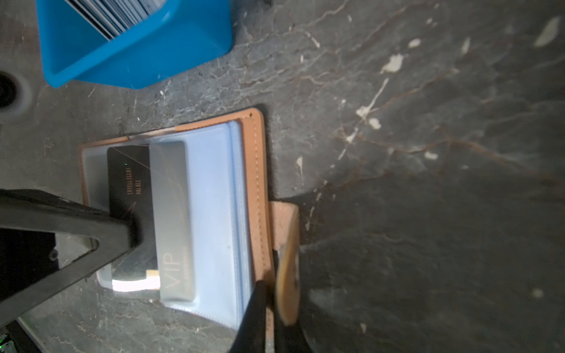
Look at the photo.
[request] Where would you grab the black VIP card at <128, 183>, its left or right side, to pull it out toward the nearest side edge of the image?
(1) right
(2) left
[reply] (2) left
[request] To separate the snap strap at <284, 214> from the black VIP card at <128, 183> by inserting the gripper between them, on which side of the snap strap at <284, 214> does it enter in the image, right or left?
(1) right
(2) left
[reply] (2) left
